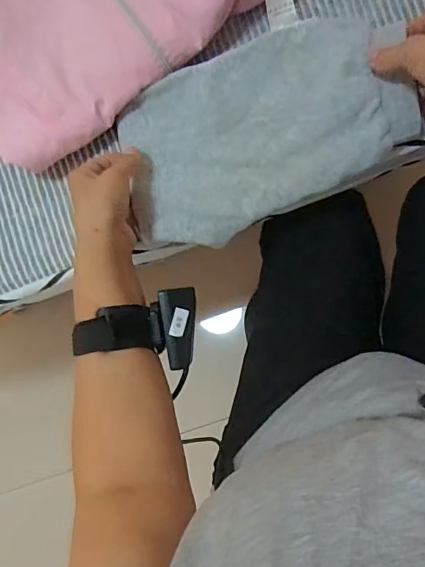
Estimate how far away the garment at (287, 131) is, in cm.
42.5
